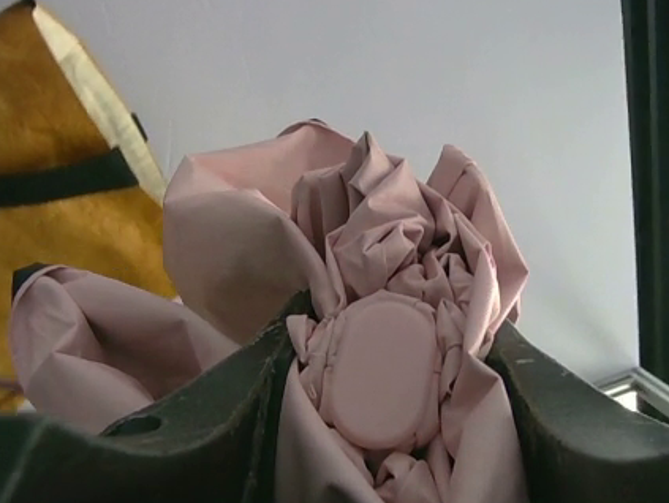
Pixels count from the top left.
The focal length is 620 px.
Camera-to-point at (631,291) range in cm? approximately 100.0cm
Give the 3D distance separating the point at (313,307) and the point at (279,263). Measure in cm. approximately 1.9cm
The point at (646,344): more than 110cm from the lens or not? yes
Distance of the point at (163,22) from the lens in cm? approximately 73.4cm
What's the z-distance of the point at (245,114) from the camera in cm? approximately 78.5cm
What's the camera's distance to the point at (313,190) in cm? approximately 12.9cm
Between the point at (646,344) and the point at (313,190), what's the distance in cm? approximately 306.9cm
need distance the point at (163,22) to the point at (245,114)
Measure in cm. approximately 14.0cm
